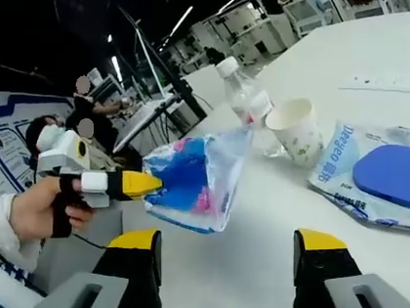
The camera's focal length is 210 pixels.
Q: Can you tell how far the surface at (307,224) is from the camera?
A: ~20.8 centimeters.
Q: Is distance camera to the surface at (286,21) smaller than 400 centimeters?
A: Yes.
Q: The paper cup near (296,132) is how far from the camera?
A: ~23.4 centimeters.
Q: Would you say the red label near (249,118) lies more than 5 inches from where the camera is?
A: Yes.
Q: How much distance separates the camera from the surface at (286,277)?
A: ~17.7 centimeters.
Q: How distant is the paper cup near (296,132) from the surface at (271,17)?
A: ~369.7 centimeters.
